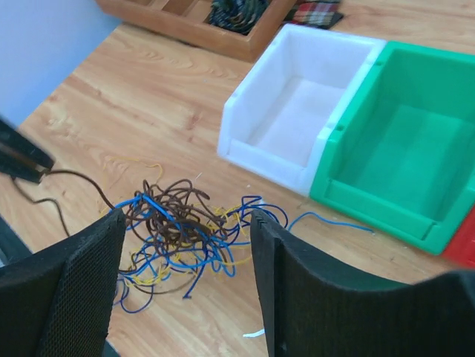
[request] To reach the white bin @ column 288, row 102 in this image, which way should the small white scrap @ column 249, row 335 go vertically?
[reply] up
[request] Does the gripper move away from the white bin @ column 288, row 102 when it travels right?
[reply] no
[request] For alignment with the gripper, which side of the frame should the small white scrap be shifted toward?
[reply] left
